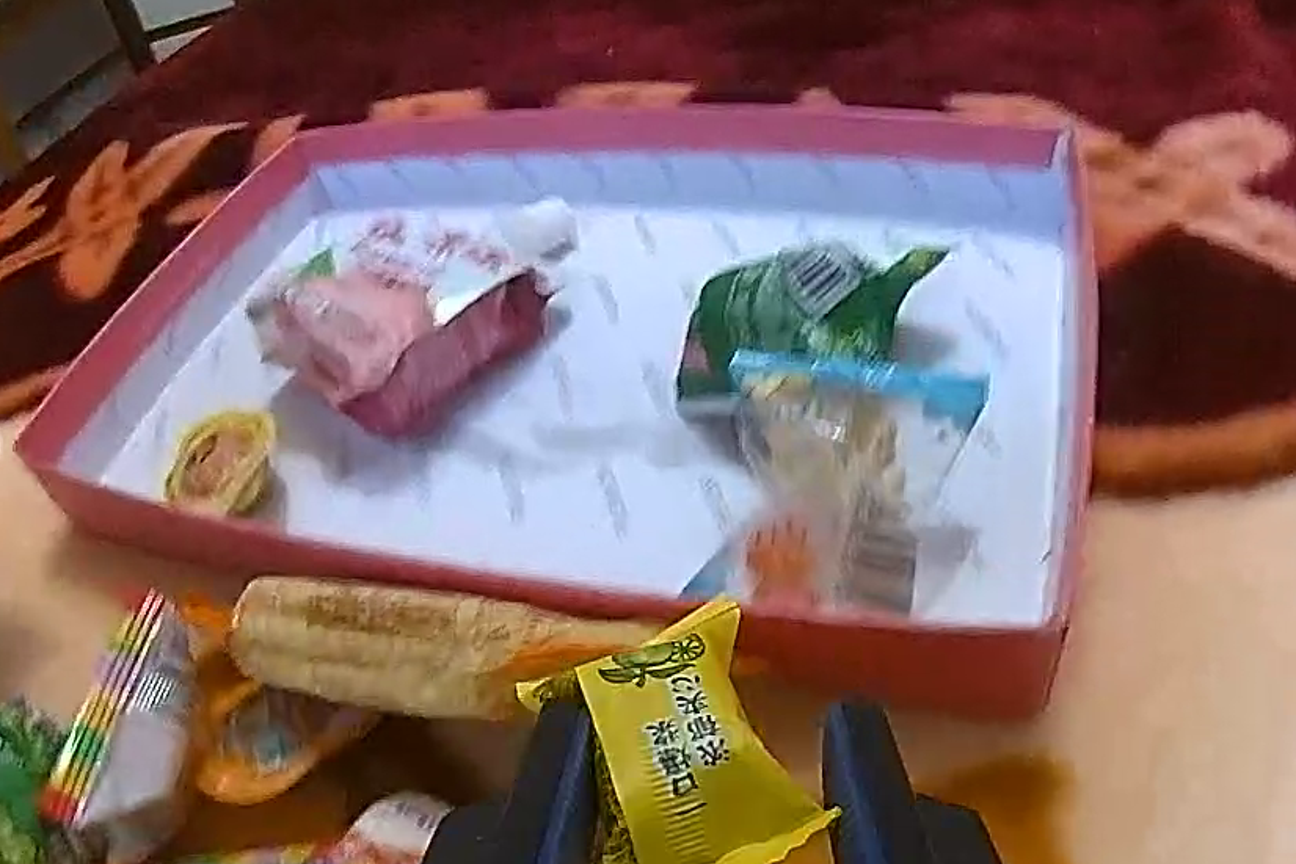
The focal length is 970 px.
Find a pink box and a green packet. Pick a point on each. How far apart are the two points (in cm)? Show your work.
Pink box: pixel (562, 488), depth ≈ 22.9 cm
Green packet: pixel (815, 297), depth ≈ 21.5 cm
Offset across the image ≈ 7.3 cm
Depth offset = 22.9 - 21.5 = 1.4 cm
Straight-line distance = √(offset across the image² + depth offset²) = √(7.3² + 1.4²) = 7.4 cm
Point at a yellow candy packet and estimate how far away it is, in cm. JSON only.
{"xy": [702, 806], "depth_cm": 11.1}
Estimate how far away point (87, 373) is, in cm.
25.2
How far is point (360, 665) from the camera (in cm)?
16.1
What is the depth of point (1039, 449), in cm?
21.9
